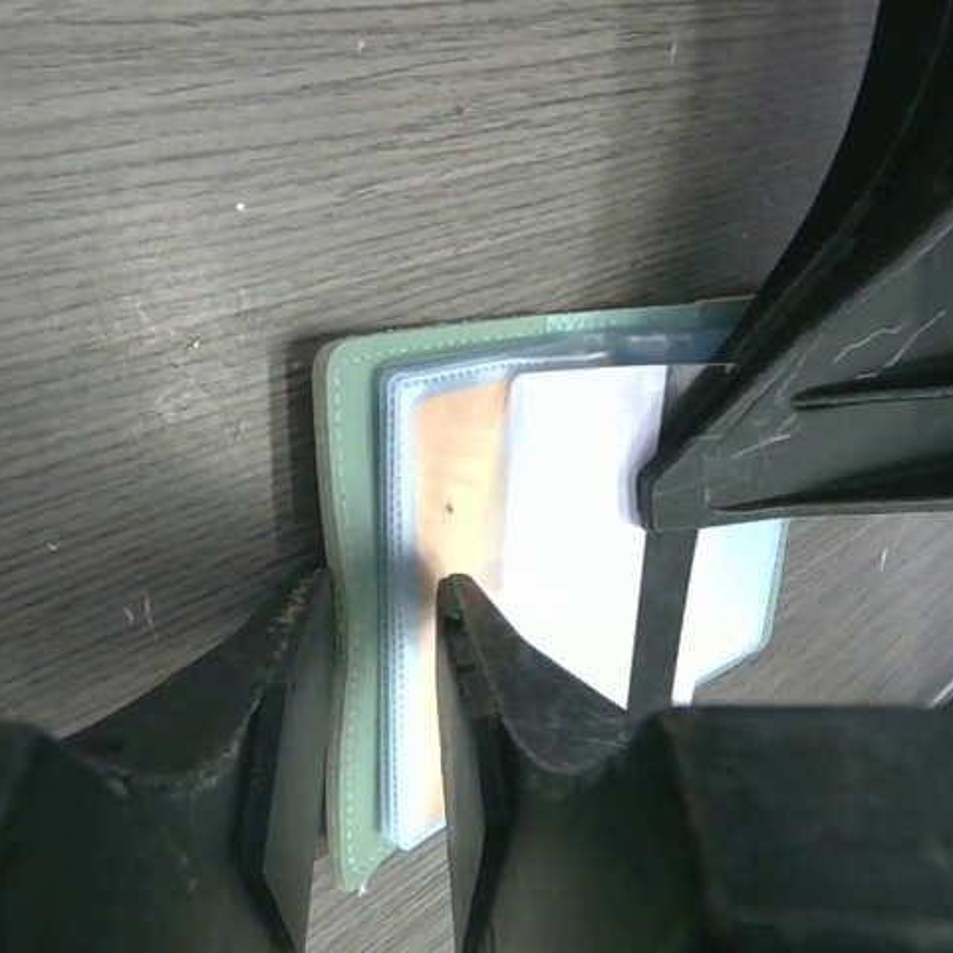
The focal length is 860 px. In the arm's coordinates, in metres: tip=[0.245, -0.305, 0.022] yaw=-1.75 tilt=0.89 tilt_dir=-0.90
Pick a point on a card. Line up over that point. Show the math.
Card: pixel (572, 558)
Where the gripper would land: (364, 578)
Error right in the image ≈ 0.051 m
Error up in the image ≈ -0.006 m (as if seen from straight overhead; perspective puts the point's pixel above the landing spot)
Image right, in the arm's axes = (cos(yaw), sin(yaw)) = (cos(-1.75), sin(-1.75)) = (-0.178, -0.984)
Image up, in the arm's axes = (-sin(yaw), cos(yaw)) = (0.984, -0.178)
Move = error right × image right + error up × image up = 0.051 × (-0.178, -0.984) + (-0.006) × (0.984, -0.178) = (-0.015, -0.049) m
New position = tip + move = (0.245, -0.305) + (-0.015, -0.049) = (0.230, -0.354) m
Length of the move = √((-0.015)² + (-0.049)²) = 0.051 m
Lined up before moving (within 0.02 m)? 0.051 ≥ 0.02, so no
